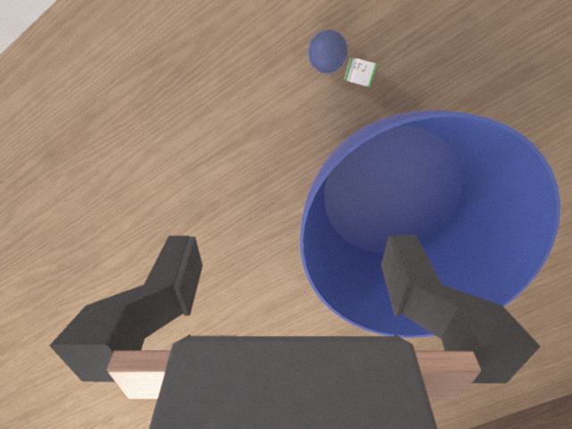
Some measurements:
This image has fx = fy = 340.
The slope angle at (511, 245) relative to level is 80 deg.
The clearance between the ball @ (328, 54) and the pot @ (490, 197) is 0.063 m.
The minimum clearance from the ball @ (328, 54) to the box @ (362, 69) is 0.006 m.
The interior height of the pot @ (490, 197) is 0.120 m.
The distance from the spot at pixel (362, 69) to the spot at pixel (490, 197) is 0.203 m.
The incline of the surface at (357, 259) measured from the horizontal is 70 deg.
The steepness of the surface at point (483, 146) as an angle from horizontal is 75 deg.
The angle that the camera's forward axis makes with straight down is 25 deg.
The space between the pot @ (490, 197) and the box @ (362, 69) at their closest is 0.032 m.
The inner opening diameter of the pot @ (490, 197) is 0.222 m.
